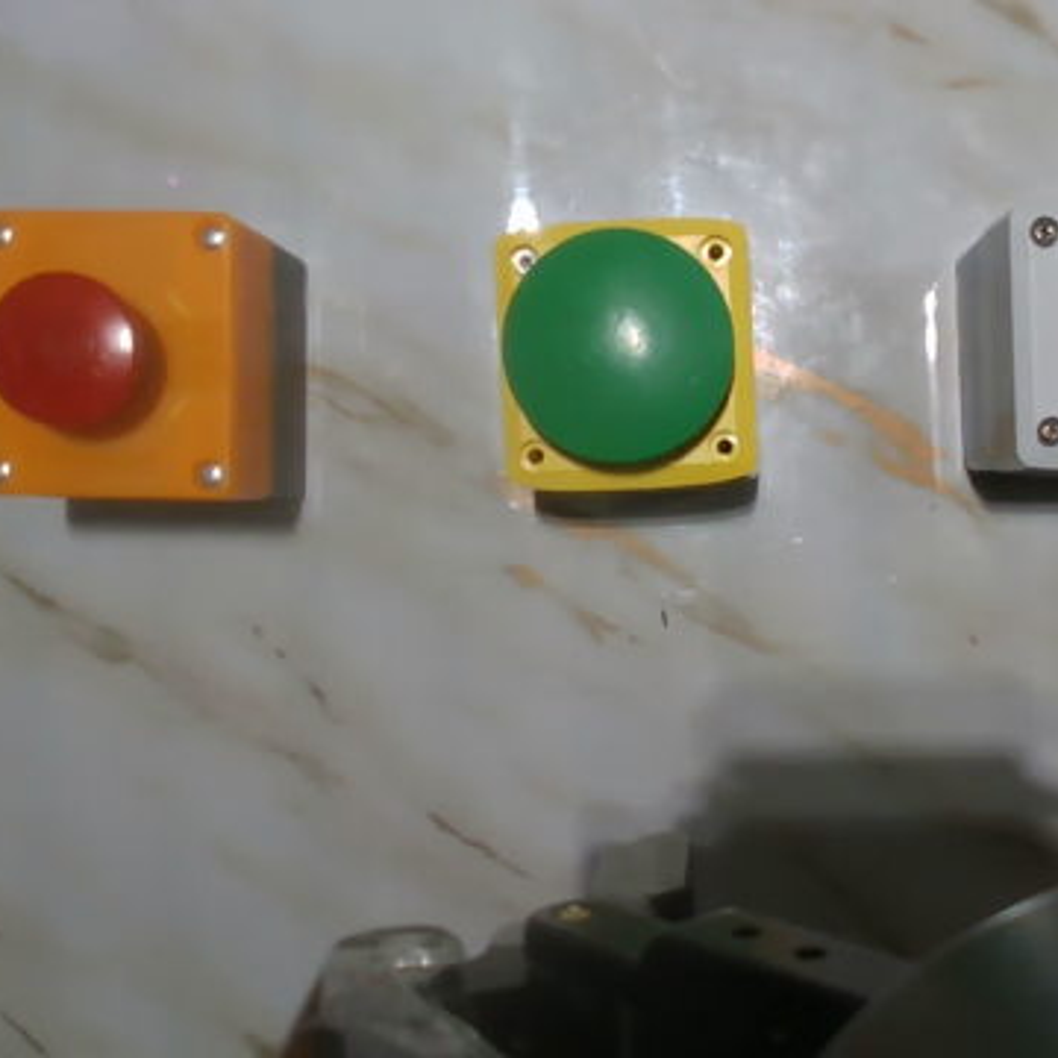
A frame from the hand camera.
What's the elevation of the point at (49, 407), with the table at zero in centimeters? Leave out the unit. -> 8.6
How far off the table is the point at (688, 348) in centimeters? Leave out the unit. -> 8.5
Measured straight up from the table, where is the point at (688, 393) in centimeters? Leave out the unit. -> 8.4
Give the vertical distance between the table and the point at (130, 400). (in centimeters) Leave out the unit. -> 8.0
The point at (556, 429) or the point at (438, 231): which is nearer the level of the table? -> point at (438, 231)
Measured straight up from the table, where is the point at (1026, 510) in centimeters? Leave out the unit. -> 0.0
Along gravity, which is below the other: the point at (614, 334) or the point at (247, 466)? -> point at (247, 466)
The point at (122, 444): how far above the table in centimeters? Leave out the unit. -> 6.6
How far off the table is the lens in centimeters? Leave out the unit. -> 43.0
